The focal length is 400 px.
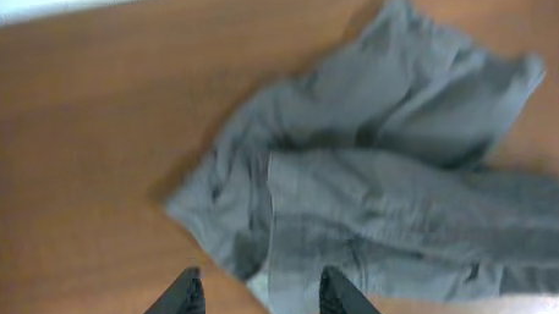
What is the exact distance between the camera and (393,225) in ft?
1.531

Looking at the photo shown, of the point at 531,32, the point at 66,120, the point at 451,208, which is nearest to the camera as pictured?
the point at 451,208

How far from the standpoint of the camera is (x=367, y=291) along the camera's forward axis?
45.9 cm

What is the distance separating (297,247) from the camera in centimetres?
47.4

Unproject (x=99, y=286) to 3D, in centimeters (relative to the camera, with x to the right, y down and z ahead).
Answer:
(-22.2, 16.0, 48.4)

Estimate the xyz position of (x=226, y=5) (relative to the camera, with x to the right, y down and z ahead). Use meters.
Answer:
(-0.079, -0.228, 0.588)

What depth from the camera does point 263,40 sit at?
577mm

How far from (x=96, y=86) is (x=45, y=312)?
0.299m

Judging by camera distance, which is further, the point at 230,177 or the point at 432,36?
the point at 432,36

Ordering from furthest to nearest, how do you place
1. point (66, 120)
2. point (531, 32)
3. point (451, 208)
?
point (531, 32) → point (66, 120) → point (451, 208)

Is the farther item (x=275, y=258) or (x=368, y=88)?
(x=368, y=88)

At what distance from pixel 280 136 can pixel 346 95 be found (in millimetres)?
108

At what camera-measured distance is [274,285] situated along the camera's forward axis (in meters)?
0.463

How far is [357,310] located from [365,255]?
16.23 inches

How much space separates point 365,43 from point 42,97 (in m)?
0.464

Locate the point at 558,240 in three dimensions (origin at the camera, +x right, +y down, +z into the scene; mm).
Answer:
(283, 84, 412)

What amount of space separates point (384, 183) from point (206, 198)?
0.712 feet

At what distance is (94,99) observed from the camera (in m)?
0.542

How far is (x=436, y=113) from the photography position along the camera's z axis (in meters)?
0.542

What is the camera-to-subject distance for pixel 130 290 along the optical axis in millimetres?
485

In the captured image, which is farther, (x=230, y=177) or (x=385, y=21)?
(x=385, y=21)

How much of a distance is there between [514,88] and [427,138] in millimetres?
135

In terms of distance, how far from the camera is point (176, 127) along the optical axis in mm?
538
